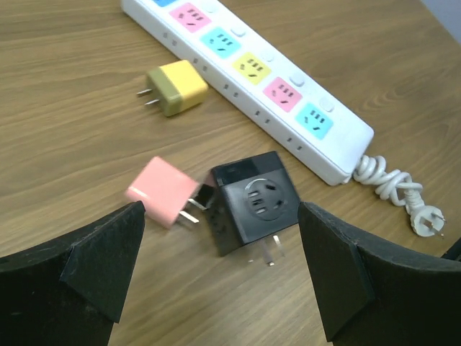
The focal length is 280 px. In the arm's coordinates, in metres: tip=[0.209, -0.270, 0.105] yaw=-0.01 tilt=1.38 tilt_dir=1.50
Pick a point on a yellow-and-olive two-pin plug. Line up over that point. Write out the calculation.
Yellow-and-olive two-pin plug: at (176, 86)
Spot straight below the gripper: (192, 248)
Gap right in the image ≈ -0.028 m
Gap up in the image ≈ 0.135 m
Image right, in the arm's axes = (cos(yaw), sin(yaw)) = (cos(-0.01), sin(-0.01)) = (1.000, -0.010)
Image up, in the arm's axes = (-sin(yaw), cos(yaw)) = (0.010, 1.000)
Move = gap right × image right + gap up × image up = -0.028 × (1.000, -0.010) + 0.135 × (0.010, 1.000) = (-0.027, 0.135) m
Target = tip + move = (0.209, -0.270) + (-0.027, 0.135) = (0.182, -0.135) m
Length of the move = √((-0.027)² + 0.135²) = 0.138 m
Lined up already (within 0.02 m)? 0.138 ≥ 0.02, so no
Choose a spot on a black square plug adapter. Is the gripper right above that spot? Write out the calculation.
Black square plug adapter: at (248, 198)
Spot straight below the gripper: (192, 248)
Gap right in the image ≈ 0.029 m
Gap up in the image ≈ 0.022 m
Image right, in the arm's axes = (cos(yaw), sin(yaw)) = (cos(-0.01), sin(-0.01)) = (1.000, -0.010)
Image up, in the arm's axes = (-sin(yaw), cos(yaw)) = (0.010, 1.000)
Move = gap right × image right + gap up × image up = 0.029 × (1.000, -0.010) + 0.022 × (0.010, 1.000) = (0.029, 0.022) m
Target = tip + move = (0.209, -0.270) + (0.029, 0.022) = (0.238, -0.248) m
Length of the move = √(0.029² + 0.022²) = 0.036 m
Lined up (within 0.02 m)? 0.036 ≥ 0.02, so no
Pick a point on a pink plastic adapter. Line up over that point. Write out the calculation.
Pink plastic adapter: at (163, 189)
Spot straight below the gripper: (192, 248)
Gap right in the image ≈ -0.028 m
Gap up in the image ≈ 0.036 m
Image right, in the arm's axes = (cos(yaw), sin(yaw)) = (cos(-0.01), sin(-0.01)) = (1.000, -0.010)
Image up, in the arm's axes = (-sin(yaw), cos(yaw)) = (0.010, 1.000)
Move = gap right × image right + gap up × image up = -0.028 × (1.000, -0.010) + 0.036 × (0.010, 1.000) = (-0.028, 0.036) m
Target = tip + move = (0.209, -0.270) + (-0.028, 0.036) = (0.181, -0.234) m
Length of the move = √((-0.028)² + 0.036²) = 0.046 m
Lined up already (within 0.02 m)? 0.046 ≥ 0.02, so no
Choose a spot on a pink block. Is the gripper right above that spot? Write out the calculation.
Pink block: at (188, 14)
Spot straight below the gripper: (192, 248)
Gap right in the image ≈ -0.026 m
Gap up in the image ≈ 0.229 m
Image right, in the arm's axes = (cos(yaw), sin(yaw)) = (cos(-0.01), sin(-0.01)) = (1.000, -0.010)
Image up, in the arm's axes = (-sin(yaw), cos(yaw)) = (0.010, 1.000)
Move = gap right × image right + gap up × image up = -0.026 × (1.000, -0.010) + 0.229 × (0.010, 1.000) = (-0.024, 0.229) m
Target = tip + move = (0.209, -0.270) + (-0.024, 0.229) = (0.185, -0.041) m
Length of the move = √((-0.024)² + 0.229²) = 0.230 m
Lined up (within 0.02 m)? 0.230 ≥ 0.02, so no
